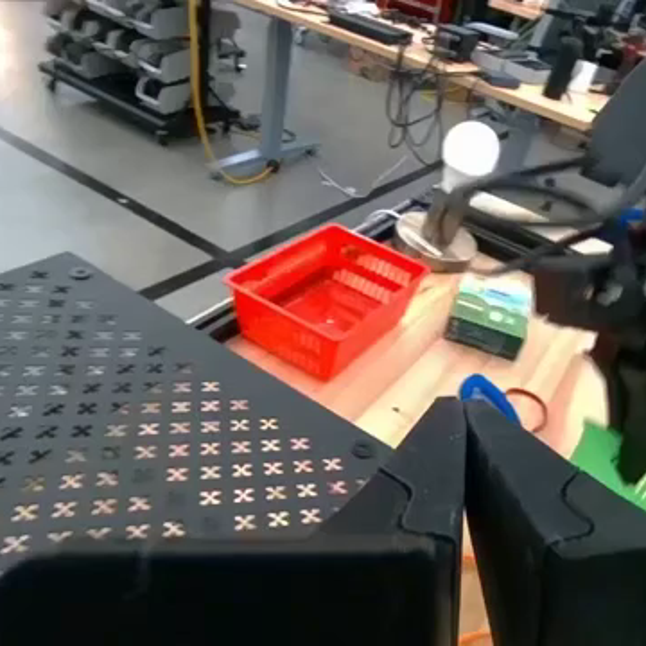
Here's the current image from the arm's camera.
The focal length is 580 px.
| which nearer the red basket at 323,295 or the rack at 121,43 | the red basket |
